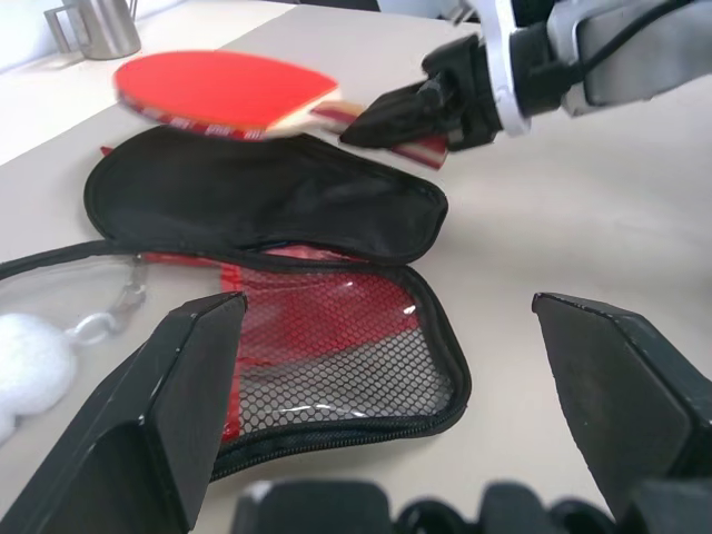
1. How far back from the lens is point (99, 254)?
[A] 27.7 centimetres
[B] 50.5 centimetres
A
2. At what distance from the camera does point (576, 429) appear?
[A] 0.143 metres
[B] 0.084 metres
B
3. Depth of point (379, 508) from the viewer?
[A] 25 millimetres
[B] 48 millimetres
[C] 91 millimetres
B
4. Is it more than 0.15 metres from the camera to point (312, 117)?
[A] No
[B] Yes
B
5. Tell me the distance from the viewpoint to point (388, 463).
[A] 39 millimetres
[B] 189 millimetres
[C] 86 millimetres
B
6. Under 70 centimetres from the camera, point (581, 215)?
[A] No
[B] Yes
B
